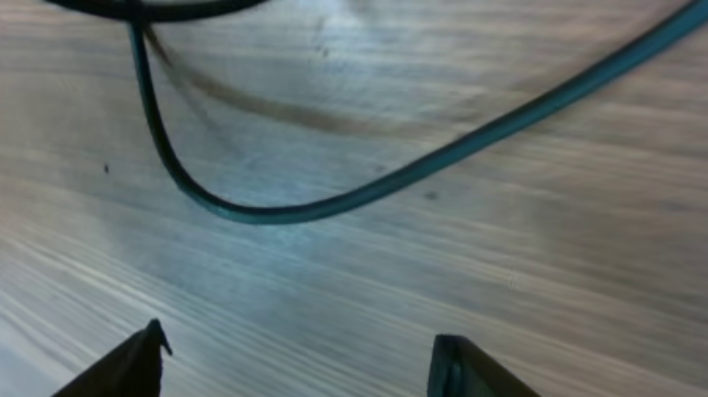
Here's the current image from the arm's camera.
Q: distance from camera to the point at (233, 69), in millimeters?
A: 180 millimeters.
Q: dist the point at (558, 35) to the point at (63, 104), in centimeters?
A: Somewhere around 22.1 centimeters.
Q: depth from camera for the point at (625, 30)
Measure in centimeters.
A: Around 12.4 centimeters.
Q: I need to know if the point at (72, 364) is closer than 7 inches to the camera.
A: No.
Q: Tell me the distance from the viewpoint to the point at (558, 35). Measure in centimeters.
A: 13.0 centimeters from the camera.
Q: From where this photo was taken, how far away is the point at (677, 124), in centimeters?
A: It's roughly 12.7 centimeters from the lens.
